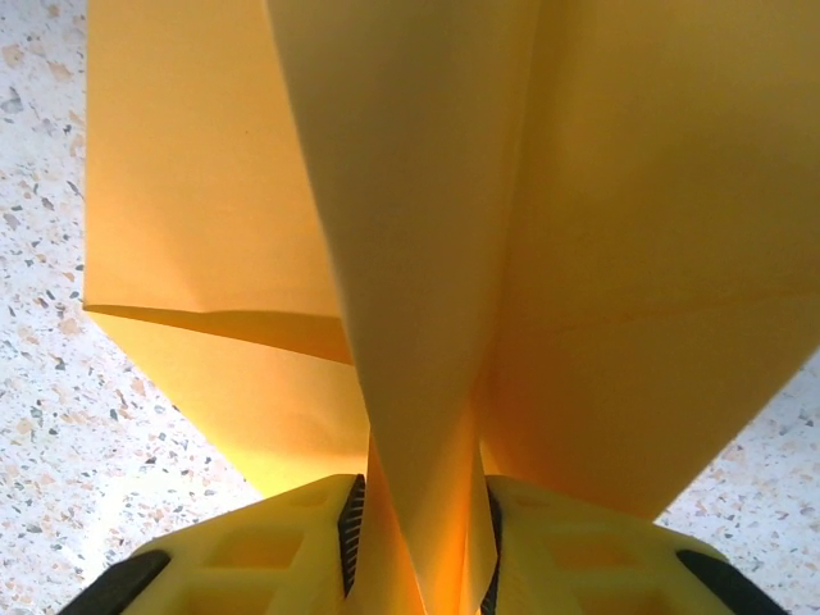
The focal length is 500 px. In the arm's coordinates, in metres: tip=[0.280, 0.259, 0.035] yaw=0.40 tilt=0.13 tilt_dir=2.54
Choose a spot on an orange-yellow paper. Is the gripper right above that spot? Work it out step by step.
Orange-yellow paper: at (554, 199)
Going straight down, the gripper lands at: (419, 498)
Offset right in the image ≈ 0.024 m
Offset up in the image ≈ 0.053 m
Image right, in the arm's axes = (cos(yaw), sin(yaw)) = (cos(0.40), sin(0.40)) = (0.921, 0.389)
Image up, in the arm's axes = (-sin(yaw), cos(yaw)) = (-0.389, 0.921)
Move = offset right × image right + offset up × image up = 0.024 × (0.921, 0.389) + 0.053 × (-0.389, 0.921) = (0.001, 0.058) m
Target = tip + move = (0.280, 0.259) + (0.001, 0.058) = (0.281, 0.317) m
Distance to move = √(0.001² + 0.058²) = 0.058 m
Lined up (within 0.02 m)? 0.058 ≥ 0.02, so no
